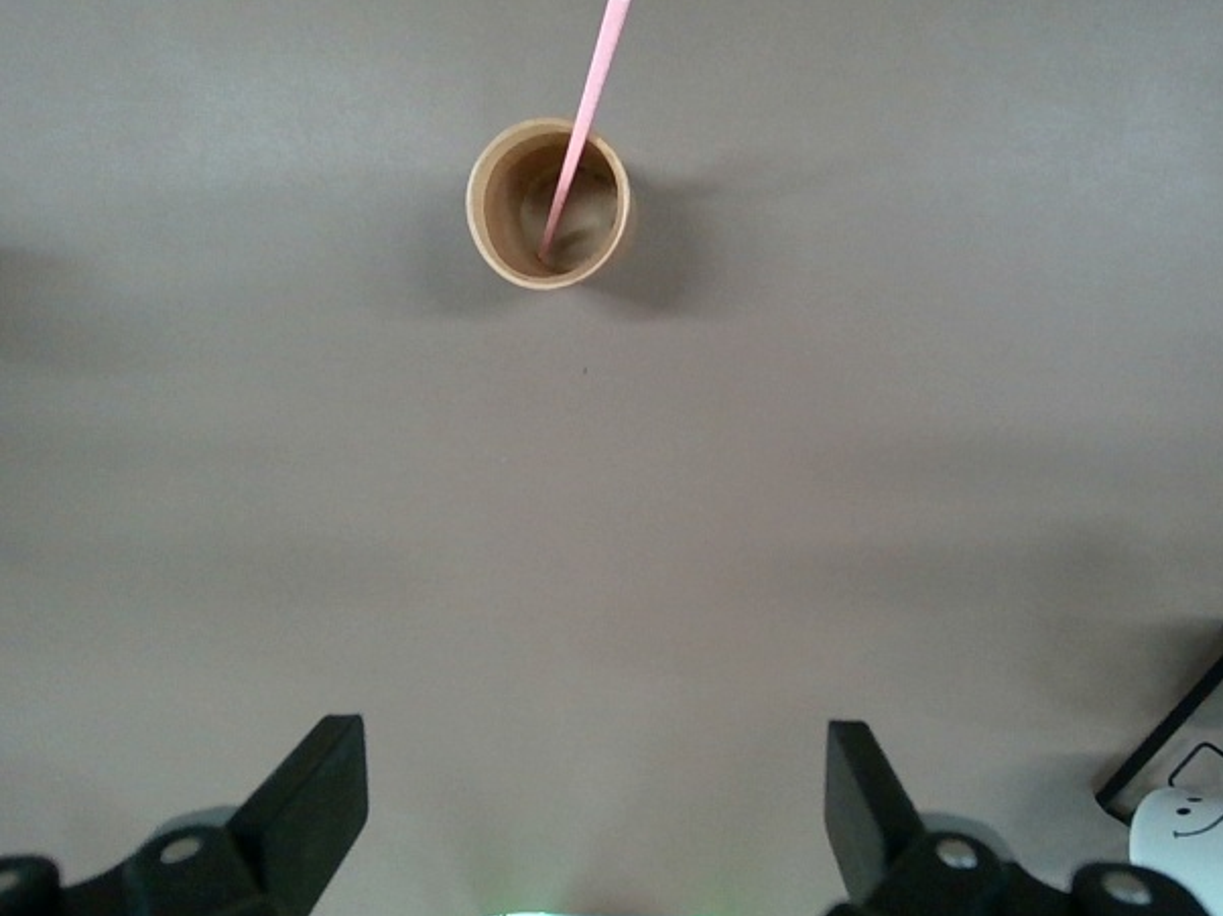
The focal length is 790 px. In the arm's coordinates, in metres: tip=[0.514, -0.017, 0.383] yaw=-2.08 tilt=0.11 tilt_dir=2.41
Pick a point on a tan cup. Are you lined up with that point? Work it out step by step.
Tan cup: at (517, 173)
Where the gripper would land: (646, 416)
Gap right in the image ≈ -0.068 m
Gap up in the image ≈ 0.151 m
Image right, in the arm's axes = (cos(yaw), sin(yaw)) = (cos(-2.08), sin(-2.08)) = (-0.487, -0.873)
Image up, in the arm's axes = (-sin(yaw), cos(yaw)) = (0.873, -0.487)
Move = gap right * image right + gap up * image up = -0.068 * (-0.487, -0.873) + 0.151 * (0.873, -0.487) = (0.165, -0.014) m
Goal = tip + move = (0.514, -0.017) + (0.165, -0.014) = (0.679, -0.031) m
Length of the move = sqrt(0.165^2 + (-0.014)^2) = 0.166 m
Lined up (within 0.02 m)? 0.166 >= 0.02, so no
